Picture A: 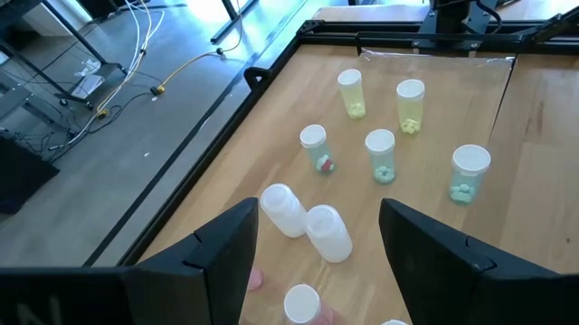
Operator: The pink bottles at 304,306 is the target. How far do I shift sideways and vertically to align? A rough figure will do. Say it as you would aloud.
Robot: left by zero inches, then down by four inches
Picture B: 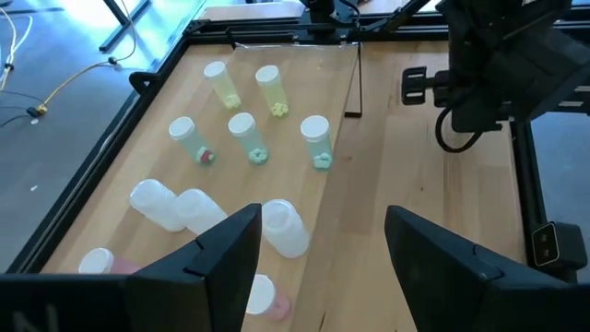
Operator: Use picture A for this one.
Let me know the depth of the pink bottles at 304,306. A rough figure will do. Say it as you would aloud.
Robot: eight inches
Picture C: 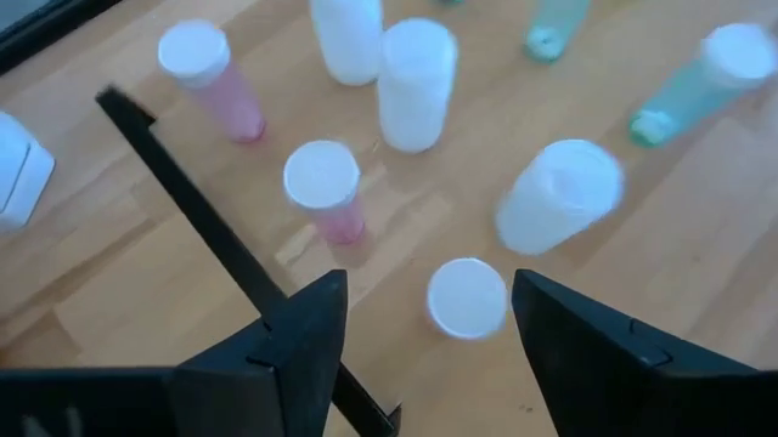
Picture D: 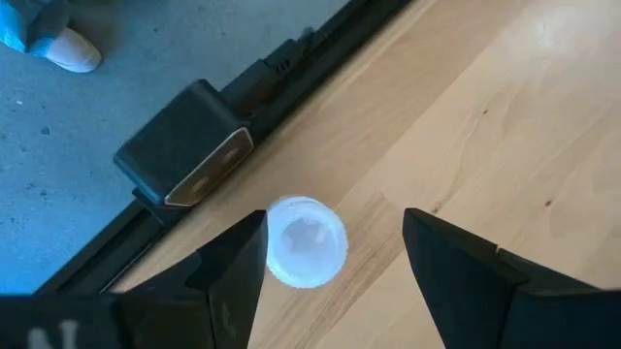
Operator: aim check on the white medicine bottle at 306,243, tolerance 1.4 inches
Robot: yes
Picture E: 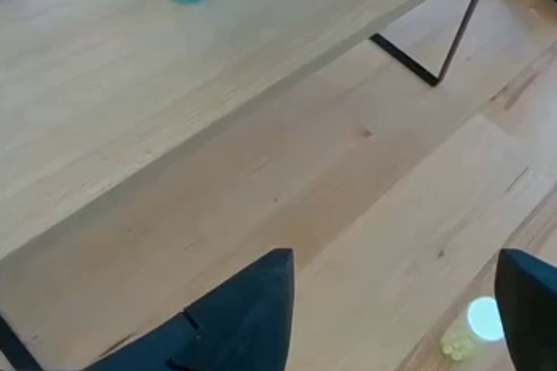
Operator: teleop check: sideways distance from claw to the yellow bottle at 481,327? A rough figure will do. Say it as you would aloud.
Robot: right by three inches
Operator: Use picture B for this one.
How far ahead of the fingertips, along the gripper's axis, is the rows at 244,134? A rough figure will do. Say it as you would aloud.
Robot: eight inches
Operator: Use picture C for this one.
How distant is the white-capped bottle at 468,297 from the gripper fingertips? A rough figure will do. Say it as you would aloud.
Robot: one inch
